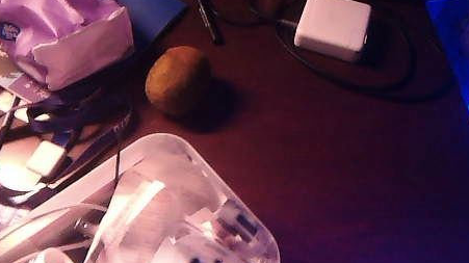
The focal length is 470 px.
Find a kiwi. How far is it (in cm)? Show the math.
Pixel: (177, 80)
Opposite edges: (159, 112), (200, 50)
Apparent size = sqrt((200 - 159)^2 + (112 - 50)^2) = 74 px
Real size ≈ 7.3 cm
Distance from the camera = focal length * real size / apparent size = 470 * 7.3 / 74 = 46.4 cm
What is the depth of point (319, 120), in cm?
49.7
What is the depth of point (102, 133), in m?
0.465
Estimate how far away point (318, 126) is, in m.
0.493
